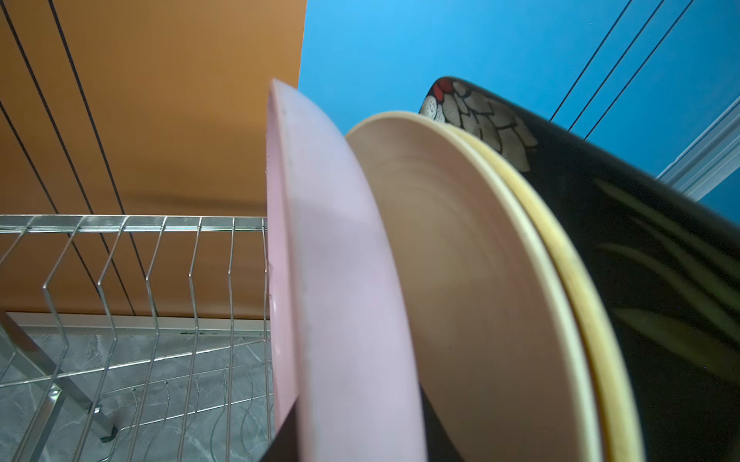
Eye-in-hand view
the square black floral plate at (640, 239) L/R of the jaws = right
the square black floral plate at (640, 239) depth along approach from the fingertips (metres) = 0.007
